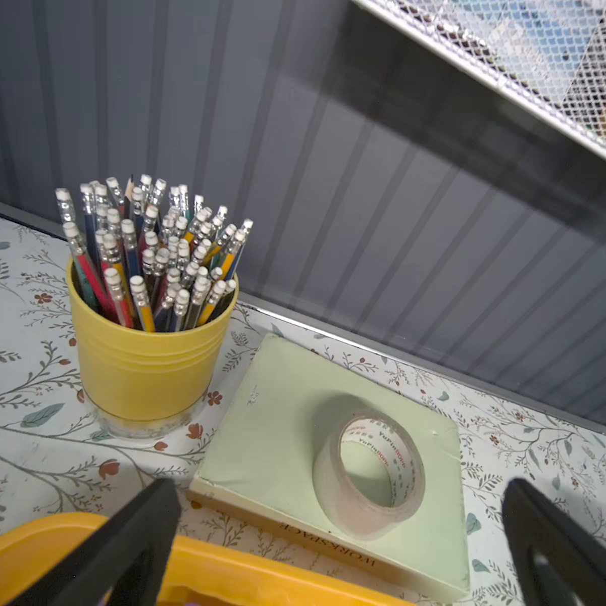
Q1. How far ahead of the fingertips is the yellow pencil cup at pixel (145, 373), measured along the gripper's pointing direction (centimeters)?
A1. 13.5 centimetres

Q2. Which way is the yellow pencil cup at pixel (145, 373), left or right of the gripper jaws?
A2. Left

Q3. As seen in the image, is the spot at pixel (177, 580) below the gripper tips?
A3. Yes

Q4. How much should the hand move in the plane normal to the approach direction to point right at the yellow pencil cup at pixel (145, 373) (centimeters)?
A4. 14.0 centimetres to the left, then 6.6 centimetres down

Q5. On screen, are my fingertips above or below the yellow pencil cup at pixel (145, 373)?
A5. Below

